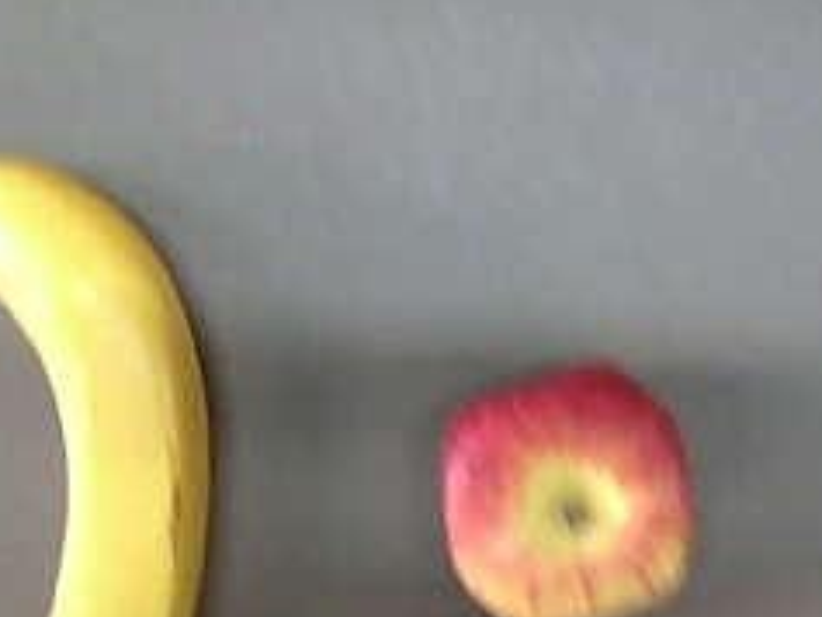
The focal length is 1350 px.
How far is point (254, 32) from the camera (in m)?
0.374
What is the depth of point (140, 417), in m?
0.355
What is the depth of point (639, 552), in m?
0.337
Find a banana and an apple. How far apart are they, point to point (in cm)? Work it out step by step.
Banana: pixel (29, 230), depth ≈ 35.4 cm
Apple: pixel (570, 528), depth ≈ 33.7 cm
Difference in the image plane ≈ 16.2 cm
Depth difference = 35.4 − 33.7 = 1.7 cm
Straight-line distance = √(difference in the image plane² + depth difference²) = √(16.2² + 1.7²) = 16.3 cm
